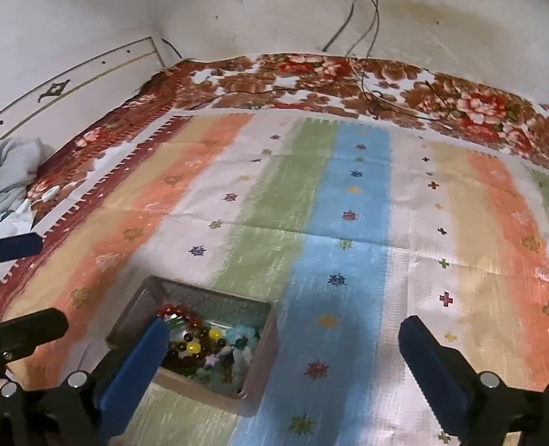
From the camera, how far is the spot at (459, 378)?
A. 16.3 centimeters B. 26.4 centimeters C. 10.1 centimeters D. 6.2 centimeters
D.
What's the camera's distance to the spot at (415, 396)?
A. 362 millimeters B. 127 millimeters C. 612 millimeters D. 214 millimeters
D.
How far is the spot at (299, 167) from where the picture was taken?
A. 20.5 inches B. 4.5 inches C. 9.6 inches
A.
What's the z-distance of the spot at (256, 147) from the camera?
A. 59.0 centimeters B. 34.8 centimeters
A.
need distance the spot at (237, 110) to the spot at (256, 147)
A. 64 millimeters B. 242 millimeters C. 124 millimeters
B.
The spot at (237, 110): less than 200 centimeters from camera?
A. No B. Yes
B.
